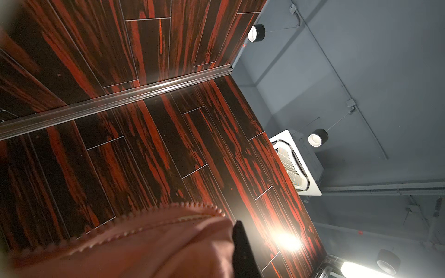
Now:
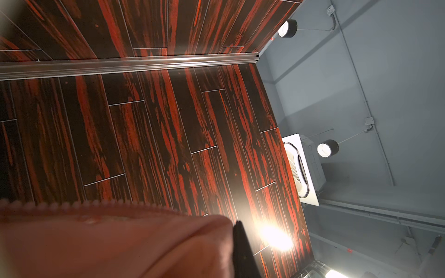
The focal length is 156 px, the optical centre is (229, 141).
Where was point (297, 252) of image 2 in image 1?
[309, 251]
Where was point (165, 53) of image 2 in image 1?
[138, 85]
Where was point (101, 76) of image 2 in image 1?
[74, 122]
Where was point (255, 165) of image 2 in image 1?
[249, 174]
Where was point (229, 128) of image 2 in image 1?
[216, 144]
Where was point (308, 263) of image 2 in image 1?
[322, 260]
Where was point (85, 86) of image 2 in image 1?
[59, 136]
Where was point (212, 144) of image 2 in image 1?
[202, 164]
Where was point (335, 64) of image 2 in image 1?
[308, 56]
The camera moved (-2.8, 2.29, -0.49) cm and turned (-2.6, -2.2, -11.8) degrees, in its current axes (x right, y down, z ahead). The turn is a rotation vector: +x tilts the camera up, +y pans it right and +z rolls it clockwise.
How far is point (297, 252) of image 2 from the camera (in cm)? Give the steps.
In image 1: (309, 251)
Lens distortion: small, but non-square pixels can throw off triangulation
Estimated depth ≈ 73.2 cm
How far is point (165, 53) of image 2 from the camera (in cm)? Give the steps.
In image 1: (138, 85)
Lens distortion: small, but non-square pixels can throw off triangulation
Estimated depth ≈ 59.4 cm
